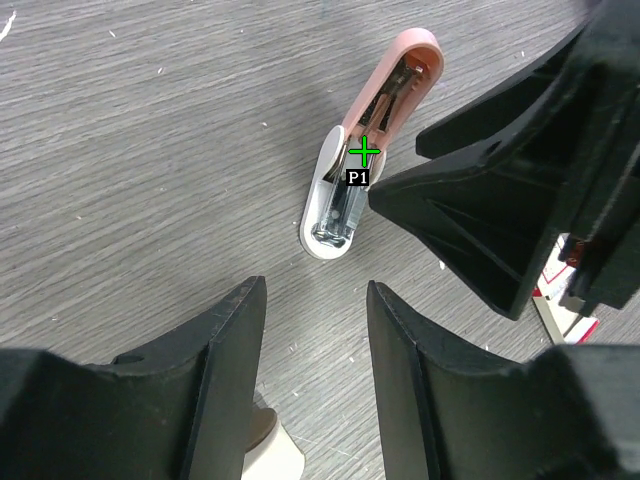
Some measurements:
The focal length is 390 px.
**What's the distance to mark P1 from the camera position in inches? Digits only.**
7.8

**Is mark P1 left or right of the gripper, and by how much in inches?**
1.0 to the right

